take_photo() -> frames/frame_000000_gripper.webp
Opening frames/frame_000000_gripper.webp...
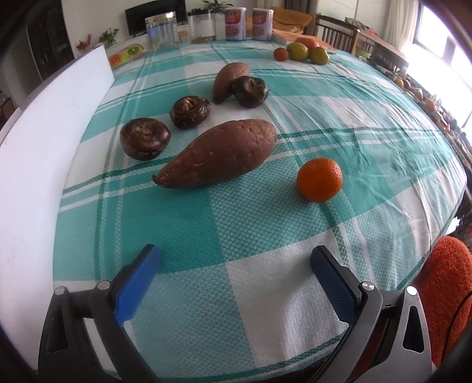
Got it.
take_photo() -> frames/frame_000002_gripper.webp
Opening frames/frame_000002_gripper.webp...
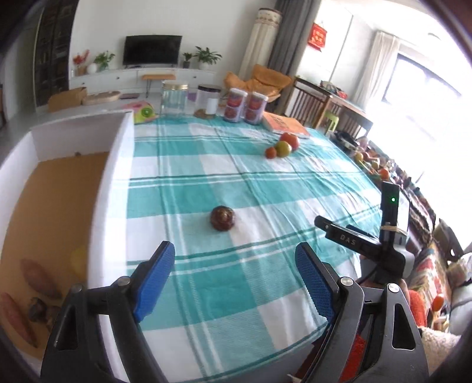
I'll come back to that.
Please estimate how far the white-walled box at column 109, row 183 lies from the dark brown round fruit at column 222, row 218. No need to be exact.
It's about 17 cm.
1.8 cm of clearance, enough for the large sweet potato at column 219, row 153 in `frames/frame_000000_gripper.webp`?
No
